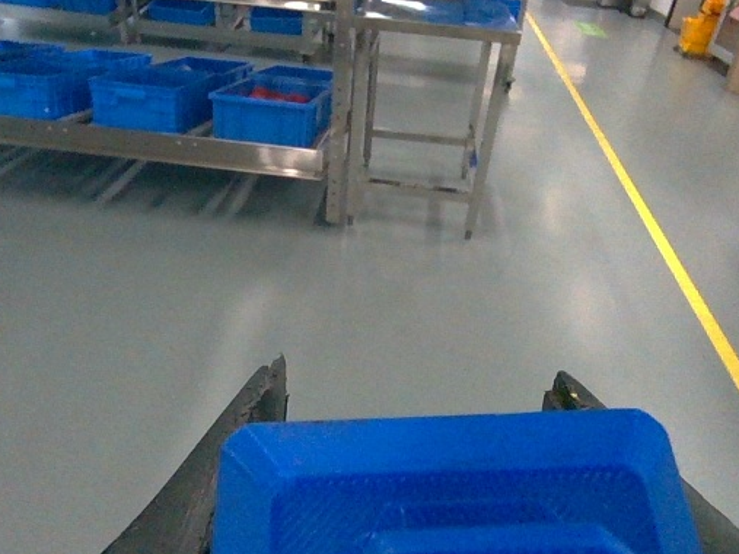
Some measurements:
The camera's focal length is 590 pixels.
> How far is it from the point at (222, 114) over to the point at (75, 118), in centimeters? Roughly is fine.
54 cm.
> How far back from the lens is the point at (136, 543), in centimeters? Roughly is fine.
6 cm.
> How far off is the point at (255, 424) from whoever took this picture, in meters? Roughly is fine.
0.07 m.
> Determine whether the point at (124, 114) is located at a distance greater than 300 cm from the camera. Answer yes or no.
No.
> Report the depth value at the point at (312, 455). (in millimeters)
62 mm.
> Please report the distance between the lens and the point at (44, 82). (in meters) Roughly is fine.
1.94 m.
